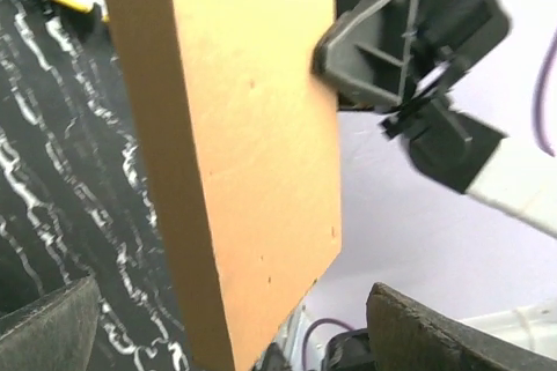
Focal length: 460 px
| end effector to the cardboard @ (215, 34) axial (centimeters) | 8 |
